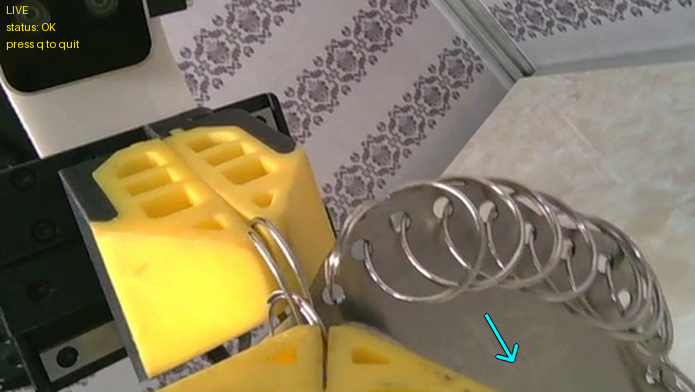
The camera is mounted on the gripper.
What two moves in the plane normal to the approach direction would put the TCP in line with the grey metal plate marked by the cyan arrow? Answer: 3.7 cm to the right, then 1.6 cm down
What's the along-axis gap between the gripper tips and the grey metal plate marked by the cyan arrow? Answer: 1.4 cm
